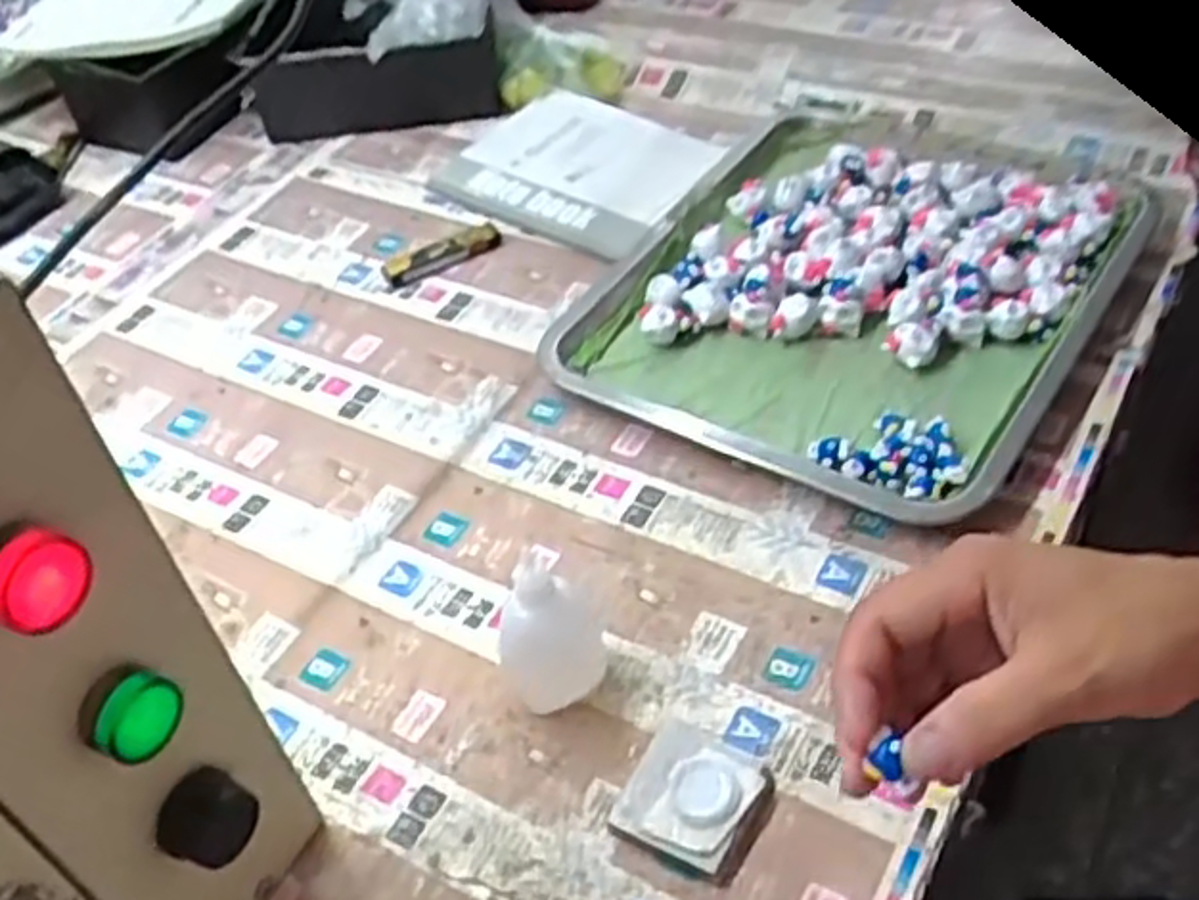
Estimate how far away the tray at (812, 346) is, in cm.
67.2
